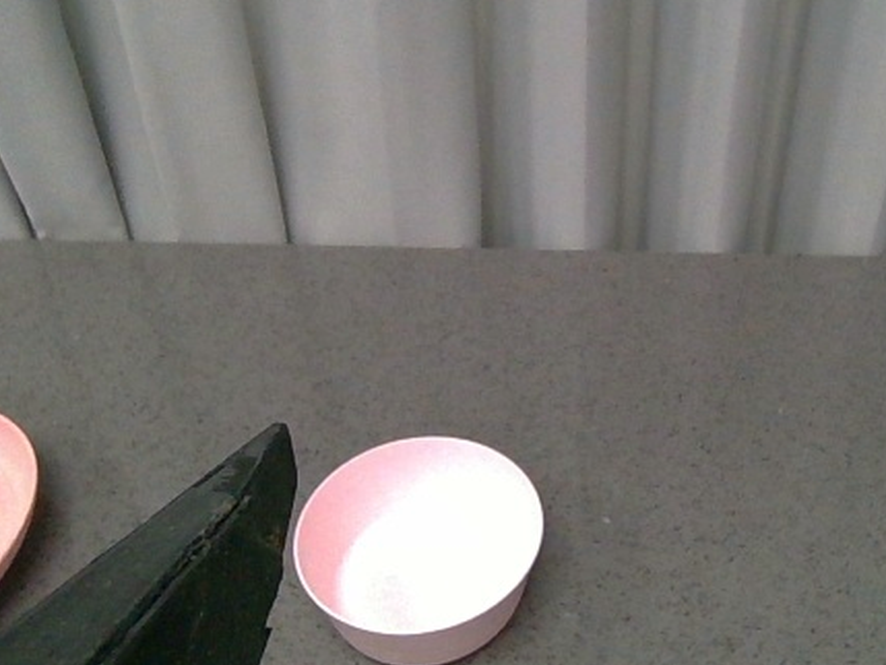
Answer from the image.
Figure out whether the bowl at (420,548) lies left or right of the hand. Left.
How far must the end effector move forward until its tips are level with the bowl at (420,548)? Give it in cm. 23.3 centimeters.
